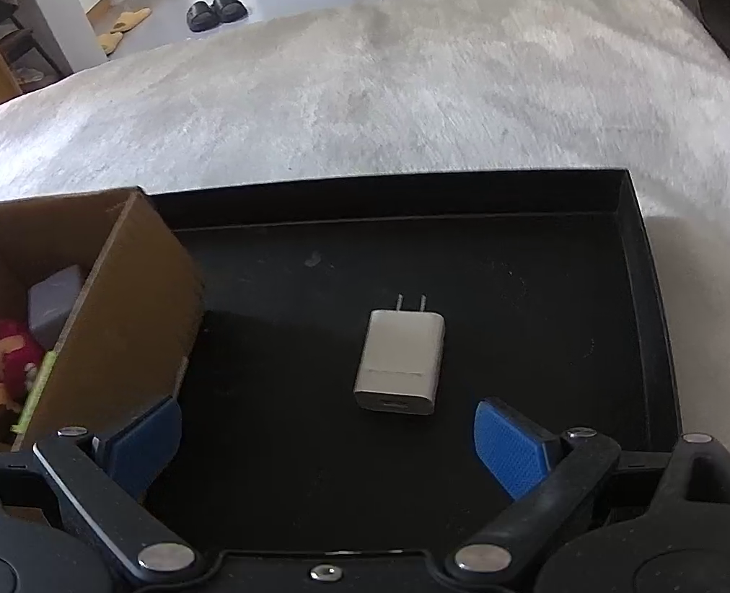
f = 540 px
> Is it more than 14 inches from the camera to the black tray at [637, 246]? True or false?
False.
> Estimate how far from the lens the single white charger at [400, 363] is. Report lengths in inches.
9.7 inches.
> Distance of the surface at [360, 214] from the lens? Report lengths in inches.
12.9 inches.
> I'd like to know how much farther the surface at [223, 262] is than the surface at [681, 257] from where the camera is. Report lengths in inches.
2.7 inches.
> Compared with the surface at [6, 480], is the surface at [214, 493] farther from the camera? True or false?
True.
